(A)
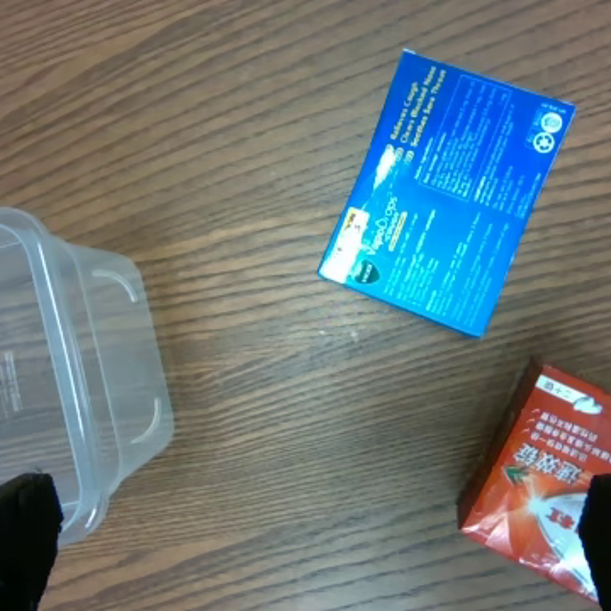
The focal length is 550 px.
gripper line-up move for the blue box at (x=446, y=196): 59 mm to the right, then 11 mm up
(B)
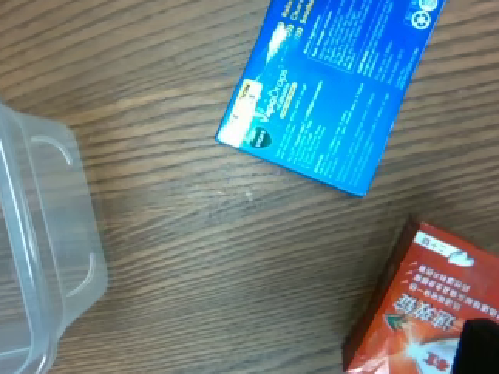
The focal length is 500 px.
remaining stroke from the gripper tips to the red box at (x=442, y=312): 119 mm
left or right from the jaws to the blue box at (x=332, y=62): Right
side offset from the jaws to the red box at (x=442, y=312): 112 mm to the right
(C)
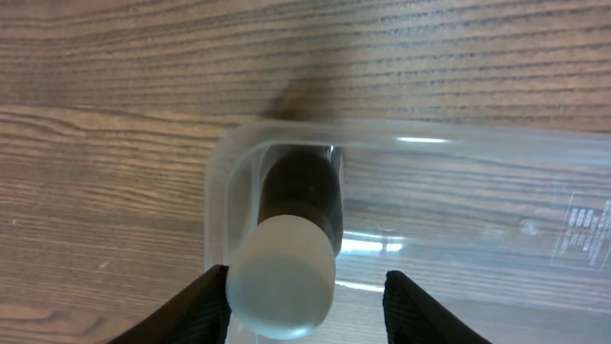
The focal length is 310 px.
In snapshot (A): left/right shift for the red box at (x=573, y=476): 114 mm to the right
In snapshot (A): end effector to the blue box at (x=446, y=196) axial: 177 mm
